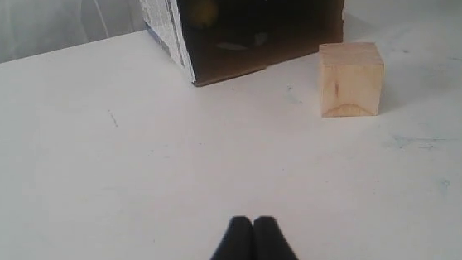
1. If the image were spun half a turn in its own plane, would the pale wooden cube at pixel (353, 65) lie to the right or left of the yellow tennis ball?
Left.
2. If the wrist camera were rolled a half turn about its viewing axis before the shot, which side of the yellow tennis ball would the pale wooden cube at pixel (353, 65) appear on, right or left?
Left.
